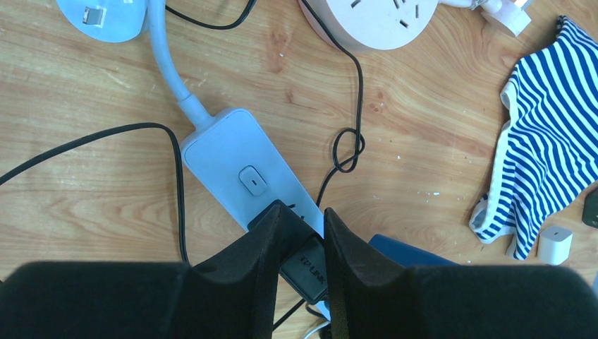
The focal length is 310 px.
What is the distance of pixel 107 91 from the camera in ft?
0.503

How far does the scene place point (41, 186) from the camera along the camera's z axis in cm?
15.0

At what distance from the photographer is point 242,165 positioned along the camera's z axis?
0.169 m

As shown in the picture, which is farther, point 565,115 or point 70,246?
point 565,115

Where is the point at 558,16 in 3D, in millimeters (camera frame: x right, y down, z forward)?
(269, -165, 318)

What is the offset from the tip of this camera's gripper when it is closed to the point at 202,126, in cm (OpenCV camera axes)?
(-5.2, -4.2, 0.9)

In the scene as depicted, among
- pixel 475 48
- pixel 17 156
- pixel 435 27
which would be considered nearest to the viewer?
pixel 17 156

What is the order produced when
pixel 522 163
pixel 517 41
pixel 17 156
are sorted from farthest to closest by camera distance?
pixel 522 163 → pixel 517 41 → pixel 17 156

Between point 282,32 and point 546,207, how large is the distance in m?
0.404

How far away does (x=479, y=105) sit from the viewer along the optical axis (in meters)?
0.300

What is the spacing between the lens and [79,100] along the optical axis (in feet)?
0.488

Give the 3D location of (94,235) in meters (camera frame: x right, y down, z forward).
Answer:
(-0.116, 0.035, 0.167)

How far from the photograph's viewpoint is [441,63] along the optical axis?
26.0cm

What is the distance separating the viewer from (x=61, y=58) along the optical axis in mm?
142

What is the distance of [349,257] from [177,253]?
0.145m

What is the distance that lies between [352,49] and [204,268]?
0.571 ft

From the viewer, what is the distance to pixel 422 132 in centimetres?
27.0

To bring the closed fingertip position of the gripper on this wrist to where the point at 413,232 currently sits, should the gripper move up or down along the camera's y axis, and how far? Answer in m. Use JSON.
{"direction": "down", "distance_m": 0.040}

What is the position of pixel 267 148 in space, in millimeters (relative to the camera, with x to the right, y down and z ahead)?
(-21, -14, 174)

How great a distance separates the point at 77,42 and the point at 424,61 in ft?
0.774

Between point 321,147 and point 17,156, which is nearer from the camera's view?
point 17,156

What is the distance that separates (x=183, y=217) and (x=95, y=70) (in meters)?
0.091

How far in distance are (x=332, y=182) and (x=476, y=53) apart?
0.186 metres

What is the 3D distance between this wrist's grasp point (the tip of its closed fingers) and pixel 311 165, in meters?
0.078

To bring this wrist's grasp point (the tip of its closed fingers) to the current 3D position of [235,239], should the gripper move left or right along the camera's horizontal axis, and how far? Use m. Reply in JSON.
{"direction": "left", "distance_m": 0.047}

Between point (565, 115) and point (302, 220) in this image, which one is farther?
point (565, 115)

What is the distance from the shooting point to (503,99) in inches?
12.24
